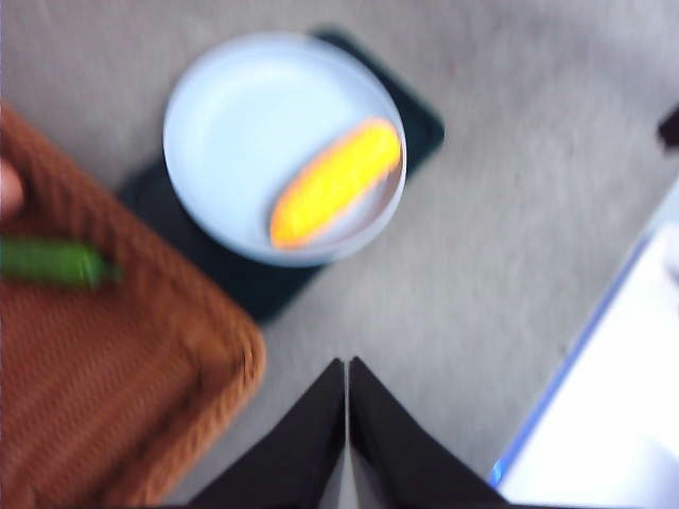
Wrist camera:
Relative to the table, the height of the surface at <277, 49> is 1.8 cm.
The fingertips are 26.6 cm off the table.
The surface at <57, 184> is 5.7 cm above the table.
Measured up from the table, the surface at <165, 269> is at 6.4 cm.
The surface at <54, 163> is 6.3 cm above the table.
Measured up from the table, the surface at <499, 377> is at 0.0 cm.
